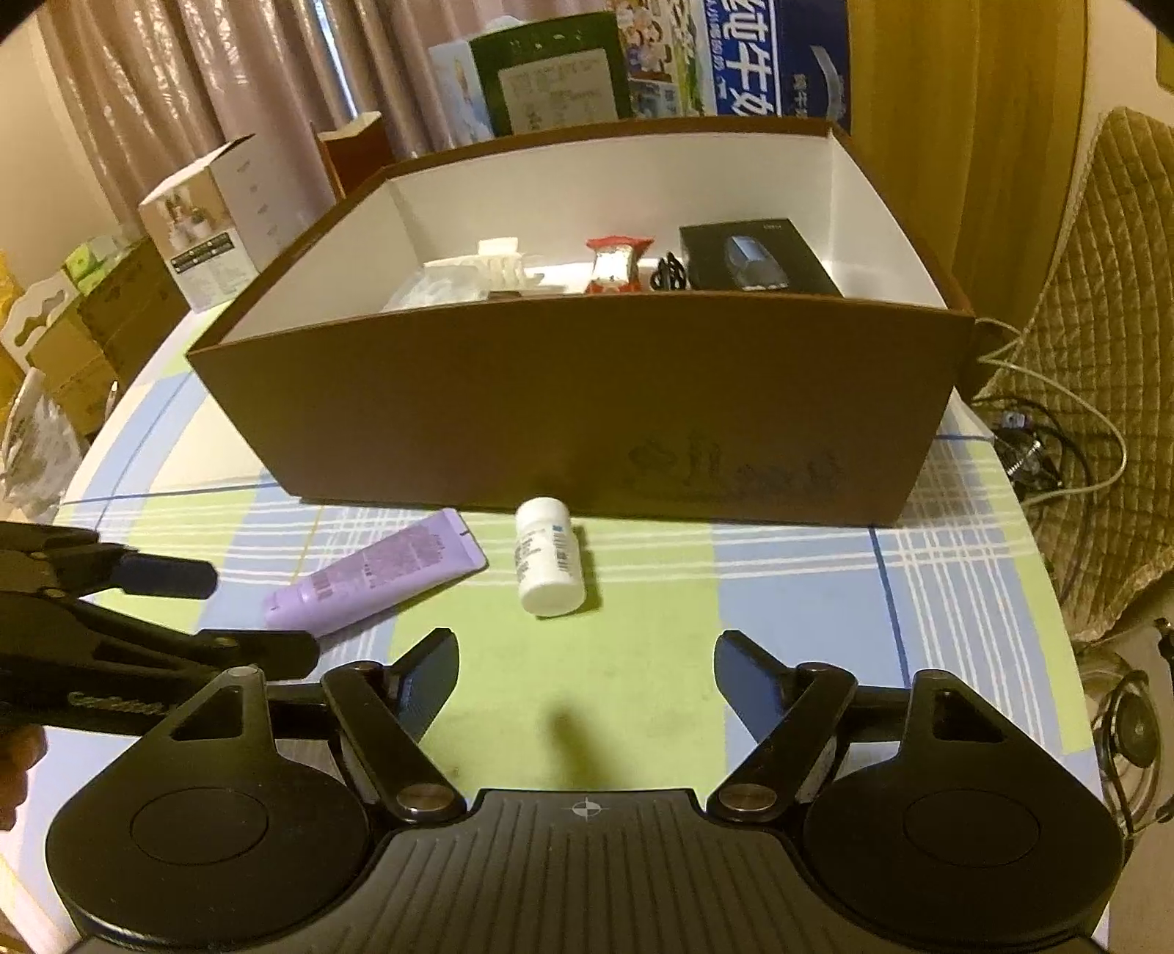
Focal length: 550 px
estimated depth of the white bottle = 21.9 cm.
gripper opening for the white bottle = 2.7 cm.
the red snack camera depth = 34.8 cm.
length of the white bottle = 5.2 cm.
